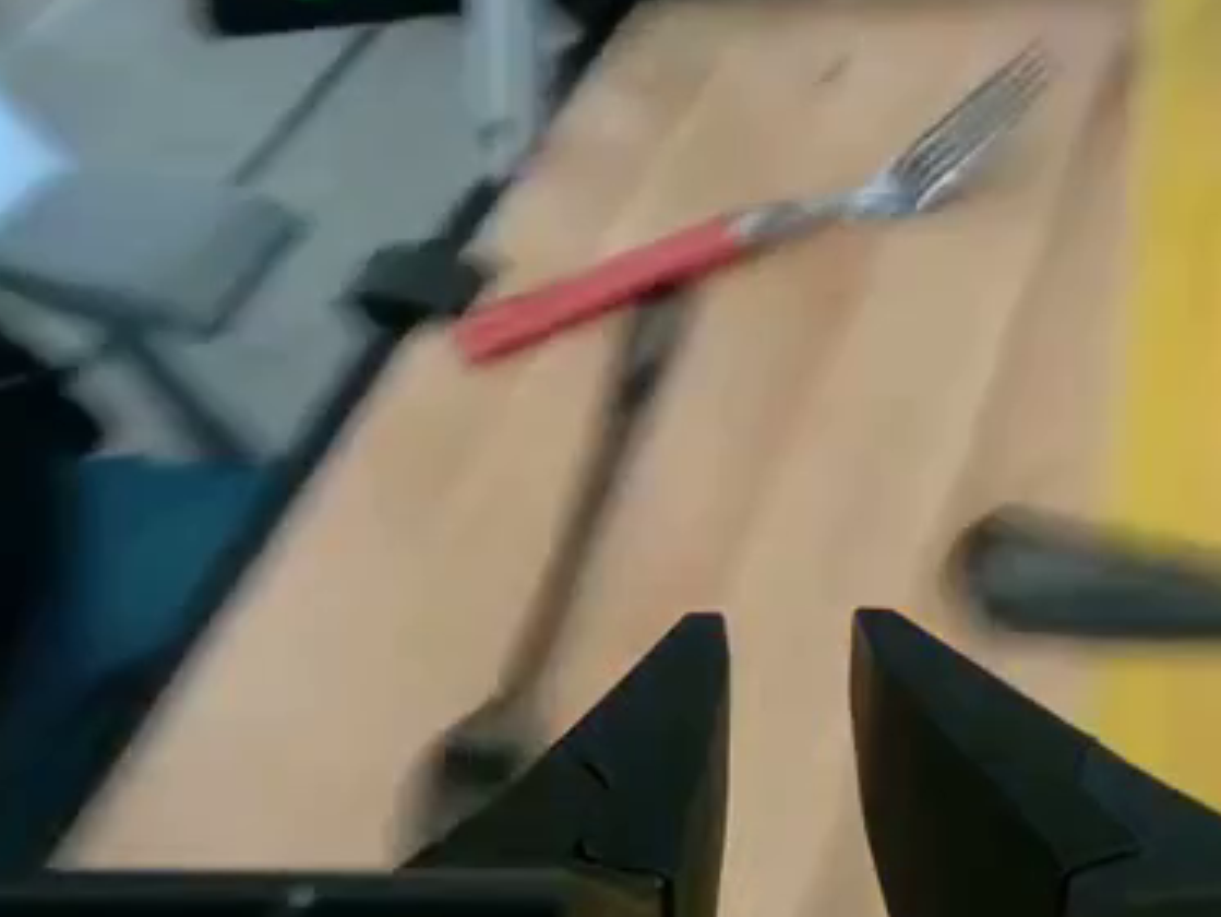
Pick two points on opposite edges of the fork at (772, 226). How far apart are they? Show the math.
True size ≈ 18.5 cm
Edge pixels: (484, 363), (1029, 105)
Size in the image = √((1029 - 484)² + (363 - 105)²) = 603 px
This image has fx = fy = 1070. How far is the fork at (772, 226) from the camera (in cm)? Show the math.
Depth = focal length · true size / size in the image = 1070 · 18.5 / 603 = 32.8 cm
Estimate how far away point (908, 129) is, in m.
0.333
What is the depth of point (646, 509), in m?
0.279
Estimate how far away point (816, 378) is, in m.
0.285
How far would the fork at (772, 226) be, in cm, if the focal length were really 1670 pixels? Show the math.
Depth = focal length · true size / size in the image = 1670 · 18.5 / 603 = 51.2 cm
